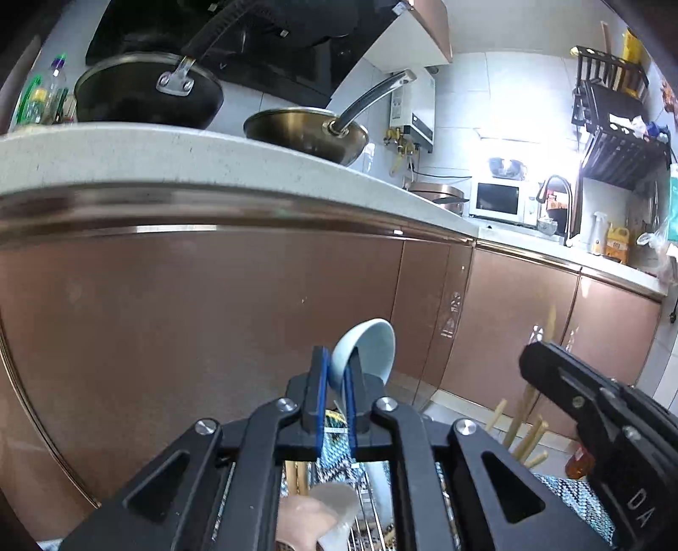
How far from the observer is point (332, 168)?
0.277 metres

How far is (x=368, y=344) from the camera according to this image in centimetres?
12.8

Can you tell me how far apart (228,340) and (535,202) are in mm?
1493

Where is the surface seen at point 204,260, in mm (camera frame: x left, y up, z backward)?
(114, 22, -206)

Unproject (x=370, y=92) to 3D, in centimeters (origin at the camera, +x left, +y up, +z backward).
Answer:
(-6.2, 34.0, -36.5)

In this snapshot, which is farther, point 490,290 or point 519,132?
point 519,132

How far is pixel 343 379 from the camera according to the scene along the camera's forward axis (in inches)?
4.04

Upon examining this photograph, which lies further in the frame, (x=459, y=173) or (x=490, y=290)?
(x=459, y=173)

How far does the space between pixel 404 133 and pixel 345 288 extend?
1183 mm

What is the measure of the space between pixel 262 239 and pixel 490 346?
960 mm

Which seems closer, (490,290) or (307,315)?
(307,315)

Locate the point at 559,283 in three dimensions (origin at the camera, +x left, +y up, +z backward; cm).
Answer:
(-78.7, 0.7, -66.2)

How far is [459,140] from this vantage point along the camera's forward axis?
1297 millimetres

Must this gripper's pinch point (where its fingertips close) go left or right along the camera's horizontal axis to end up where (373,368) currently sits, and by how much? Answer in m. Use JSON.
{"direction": "right", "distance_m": 0.021}

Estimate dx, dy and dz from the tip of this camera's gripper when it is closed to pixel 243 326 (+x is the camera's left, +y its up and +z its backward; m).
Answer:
(0.094, -0.007, -0.122)

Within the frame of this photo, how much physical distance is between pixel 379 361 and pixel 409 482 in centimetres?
8.8

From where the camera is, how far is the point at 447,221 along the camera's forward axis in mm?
580

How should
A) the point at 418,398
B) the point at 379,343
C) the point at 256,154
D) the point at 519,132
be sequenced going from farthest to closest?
the point at 519,132 > the point at 418,398 > the point at 256,154 > the point at 379,343

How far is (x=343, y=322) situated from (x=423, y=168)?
1.446m

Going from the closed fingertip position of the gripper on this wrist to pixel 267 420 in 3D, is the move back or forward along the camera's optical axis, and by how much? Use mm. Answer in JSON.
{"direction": "back", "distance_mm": 59}

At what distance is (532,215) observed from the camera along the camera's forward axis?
3.453 feet

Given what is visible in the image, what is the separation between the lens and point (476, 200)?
1.292 metres

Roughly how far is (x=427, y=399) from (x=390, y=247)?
80.2 centimetres

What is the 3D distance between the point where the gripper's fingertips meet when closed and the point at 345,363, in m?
0.026

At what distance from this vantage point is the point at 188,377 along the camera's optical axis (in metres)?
0.215

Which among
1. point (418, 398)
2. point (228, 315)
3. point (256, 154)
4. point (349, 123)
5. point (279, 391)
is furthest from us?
point (418, 398)

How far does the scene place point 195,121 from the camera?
0.337 m
